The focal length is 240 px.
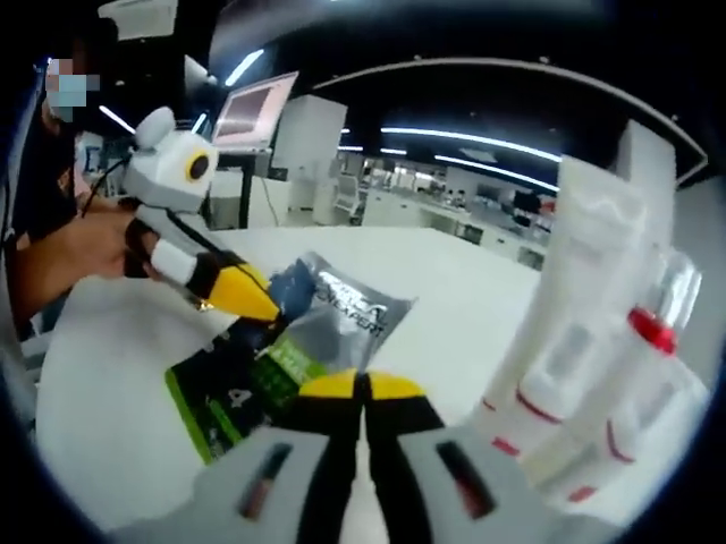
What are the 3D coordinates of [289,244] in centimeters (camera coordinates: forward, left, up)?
(45.8, 14.4, 5.0)

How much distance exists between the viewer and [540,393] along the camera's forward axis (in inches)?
2.81

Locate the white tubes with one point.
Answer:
(579,329)

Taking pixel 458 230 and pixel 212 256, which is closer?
pixel 212 256

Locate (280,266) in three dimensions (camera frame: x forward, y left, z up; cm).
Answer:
(35.4, 12.6, 0.4)

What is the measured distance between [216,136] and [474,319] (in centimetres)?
89.8

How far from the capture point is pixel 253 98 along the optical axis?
20.98 inches

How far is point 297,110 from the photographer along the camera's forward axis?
3.716 meters

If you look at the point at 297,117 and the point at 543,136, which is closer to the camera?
the point at 543,136

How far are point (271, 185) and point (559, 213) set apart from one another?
2.022 m

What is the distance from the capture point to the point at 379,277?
403 millimetres

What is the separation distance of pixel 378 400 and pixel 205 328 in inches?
7.26

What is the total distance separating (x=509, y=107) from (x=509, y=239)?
231.2cm

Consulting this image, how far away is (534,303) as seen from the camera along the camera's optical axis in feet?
0.359

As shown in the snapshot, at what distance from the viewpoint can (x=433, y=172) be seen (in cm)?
494.4

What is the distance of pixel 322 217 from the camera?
3.745 metres

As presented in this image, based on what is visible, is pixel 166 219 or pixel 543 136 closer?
pixel 166 219

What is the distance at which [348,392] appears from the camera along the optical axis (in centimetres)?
9.1
